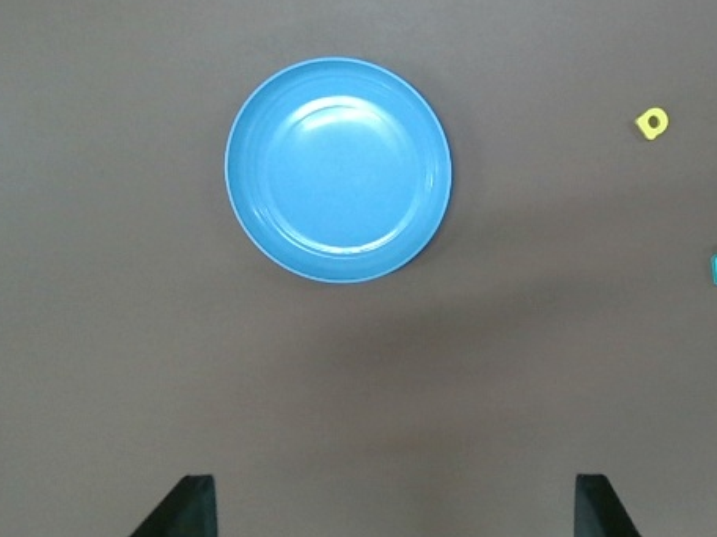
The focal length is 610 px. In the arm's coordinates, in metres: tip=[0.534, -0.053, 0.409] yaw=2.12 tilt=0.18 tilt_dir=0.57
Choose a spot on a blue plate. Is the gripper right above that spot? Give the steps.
Blue plate: at (338, 164)
Going straight down, the gripper lands at: (421, 207)
Offset right in the picture ≈ -0.073 m
Offset up in the picture ≈ 0.040 m
Picture right, in the arm's axes = (cos(yaw), sin(yaw)) = (cos(2.12), sin(2.12)) = (-0.522, 0.853)
Picture up, in the arm's axes = (-sin(yaw), cos(yaw)) = (-0.853, -0.522)
Move = offset right × picture right + offset up × picture up = -0.073 × (-0.522, 0.853) + 0.040 × (-0.853, -0.522) = (0.004, -0.083) m
Target = tip + move = (0.534, -0.053) + (0.004, -0.083) = (0.538, -0.136) m
Length of the move = √(0.004² + (-0.083)²) = 0.083 m
Lined up (within 0.02 m)? 0.083 ≥ 0.02, so no
